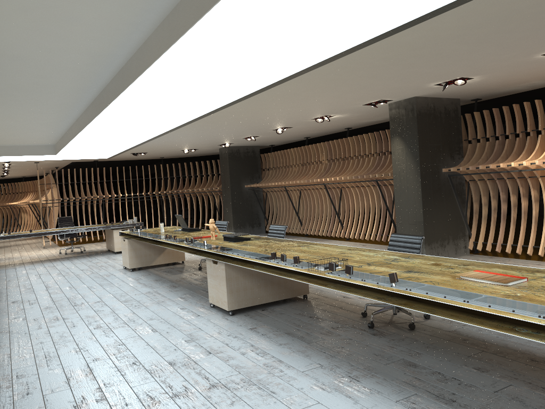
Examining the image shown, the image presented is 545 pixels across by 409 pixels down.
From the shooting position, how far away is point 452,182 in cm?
823

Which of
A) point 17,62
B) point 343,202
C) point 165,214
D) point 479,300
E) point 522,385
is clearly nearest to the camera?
point 479,300

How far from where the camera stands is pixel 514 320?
8.03 feet

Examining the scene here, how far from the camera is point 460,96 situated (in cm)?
818

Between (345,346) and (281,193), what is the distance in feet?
33.3

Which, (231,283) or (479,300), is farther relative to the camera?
(231,283)

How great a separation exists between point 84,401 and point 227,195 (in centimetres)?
1131

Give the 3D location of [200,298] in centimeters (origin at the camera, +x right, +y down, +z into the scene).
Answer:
(-97, 139, 642)

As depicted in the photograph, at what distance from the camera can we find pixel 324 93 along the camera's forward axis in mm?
7017

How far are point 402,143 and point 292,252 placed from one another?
13.5ft

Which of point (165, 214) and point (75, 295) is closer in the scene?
point (75, 295)

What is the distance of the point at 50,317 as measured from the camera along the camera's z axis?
5.97 meters

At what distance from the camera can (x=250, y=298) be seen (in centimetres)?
556

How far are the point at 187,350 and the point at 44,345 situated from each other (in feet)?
5.23

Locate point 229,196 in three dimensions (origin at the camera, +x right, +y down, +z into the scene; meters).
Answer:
(-1.33, 0.00, 14.50)

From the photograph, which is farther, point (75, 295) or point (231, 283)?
point (75, 295)

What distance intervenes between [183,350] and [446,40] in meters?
3.93

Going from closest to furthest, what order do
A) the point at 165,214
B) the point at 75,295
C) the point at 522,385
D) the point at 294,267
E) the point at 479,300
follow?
1. the point at 479,300
2. the point at 522,385
3. the point at 294,267
4. the point at 75,295
5. the point at 165,214

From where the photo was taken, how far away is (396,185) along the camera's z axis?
834 cm

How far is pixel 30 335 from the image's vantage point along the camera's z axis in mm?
5199

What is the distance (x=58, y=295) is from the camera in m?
7.29

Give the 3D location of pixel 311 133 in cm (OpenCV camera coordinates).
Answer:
(102, -166, 1252)

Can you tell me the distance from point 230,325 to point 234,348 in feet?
2.51
